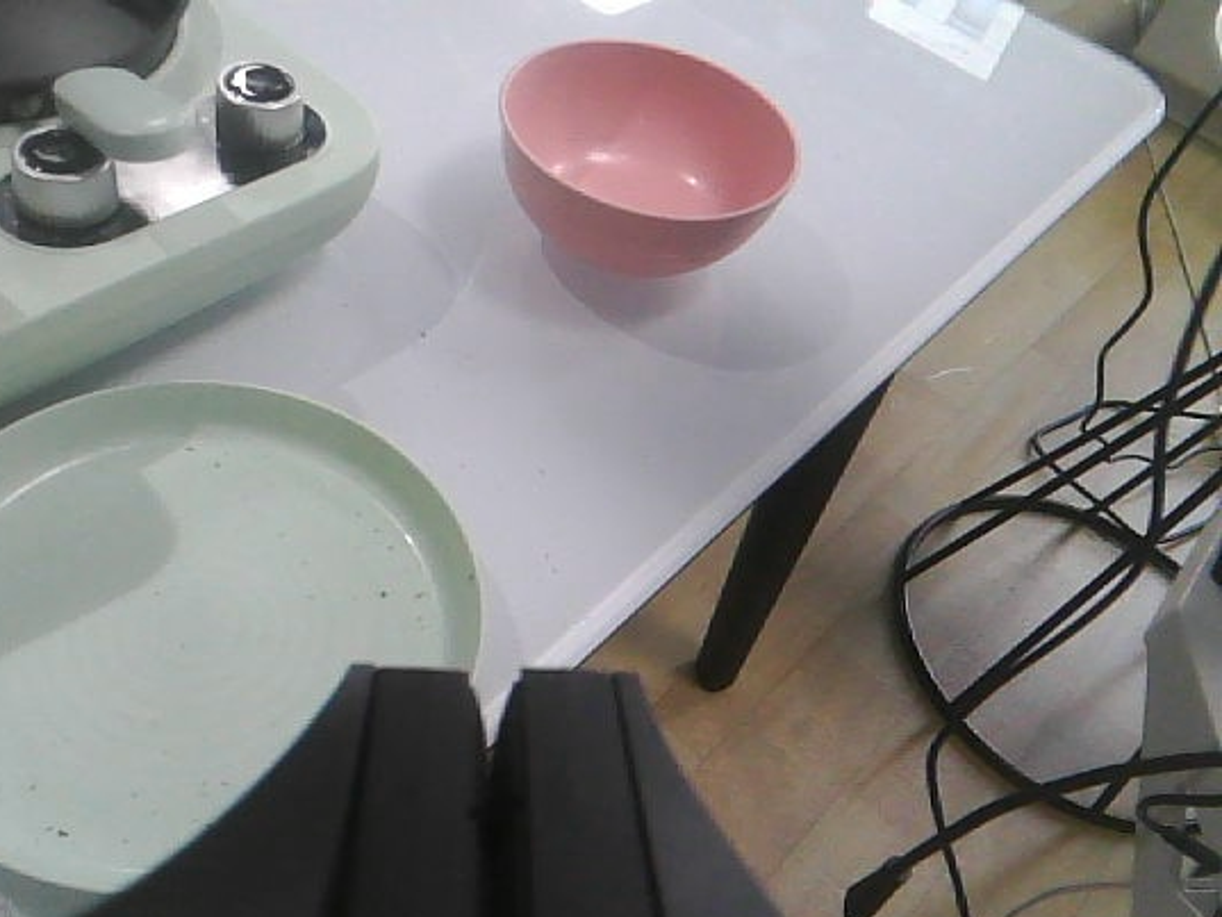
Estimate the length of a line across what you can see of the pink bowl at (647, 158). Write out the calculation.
True size ≈ 13.3 cm
Opposite edges: (506, 159), (797, 159)
Size in the image = 797 − 506 = 291 px
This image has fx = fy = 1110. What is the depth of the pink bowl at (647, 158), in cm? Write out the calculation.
Depth = focal length × true size ÷ size in the image = 1110 × 13.3 ÷ 291 = 50.7 cm
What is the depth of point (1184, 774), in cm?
48.4
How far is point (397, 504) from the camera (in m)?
0.40
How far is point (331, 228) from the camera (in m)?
0.45
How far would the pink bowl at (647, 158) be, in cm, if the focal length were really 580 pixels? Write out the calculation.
Depth = focal length × true size ÷ size in the image = 580 × 13.3 ÷ 291 = 26.5 cm
